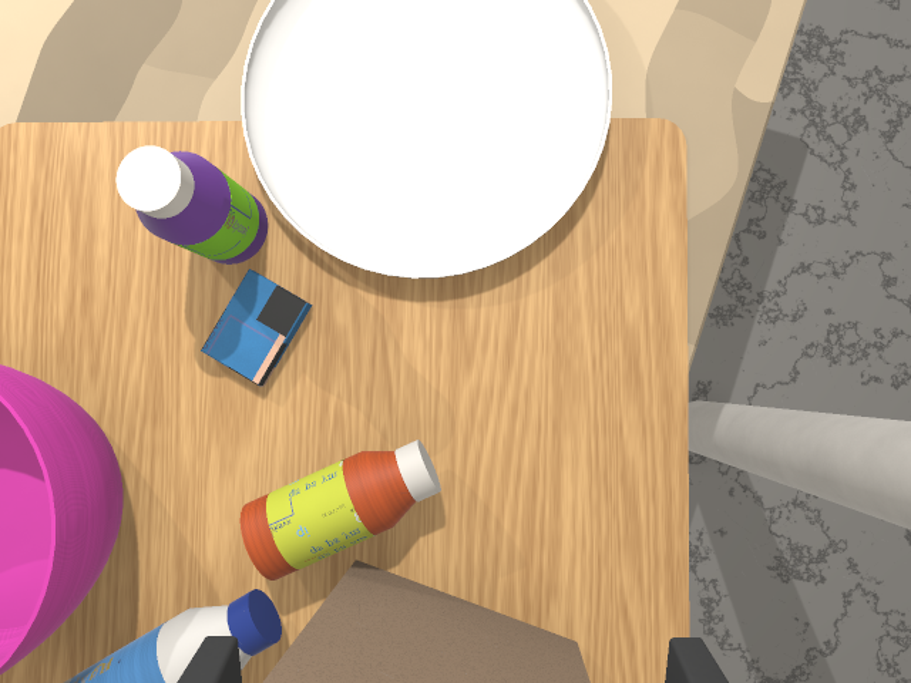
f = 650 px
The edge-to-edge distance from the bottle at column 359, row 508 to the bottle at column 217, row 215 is 129 mm.
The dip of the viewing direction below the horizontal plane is 85°.
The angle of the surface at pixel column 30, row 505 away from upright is 90°.
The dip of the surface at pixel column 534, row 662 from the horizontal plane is 90°.
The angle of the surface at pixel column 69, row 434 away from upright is 6°.
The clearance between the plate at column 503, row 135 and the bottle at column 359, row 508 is 89 mm.
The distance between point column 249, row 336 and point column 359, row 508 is 118 mm.
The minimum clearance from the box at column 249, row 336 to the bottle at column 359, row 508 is 58 mm.
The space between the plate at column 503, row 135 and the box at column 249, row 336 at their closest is 30 mm.
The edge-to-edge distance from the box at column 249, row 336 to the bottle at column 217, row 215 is 8 mm.
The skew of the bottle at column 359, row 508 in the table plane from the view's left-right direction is 24°.
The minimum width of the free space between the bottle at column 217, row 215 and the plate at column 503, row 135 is 8 mm.
